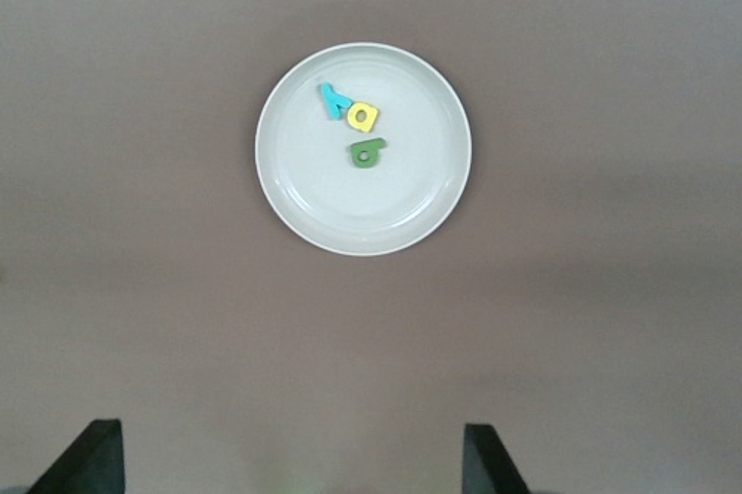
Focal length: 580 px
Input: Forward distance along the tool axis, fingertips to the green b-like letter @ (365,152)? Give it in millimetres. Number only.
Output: 397
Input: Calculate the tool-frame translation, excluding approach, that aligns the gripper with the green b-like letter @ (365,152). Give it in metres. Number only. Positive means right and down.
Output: +0.041, -0.084
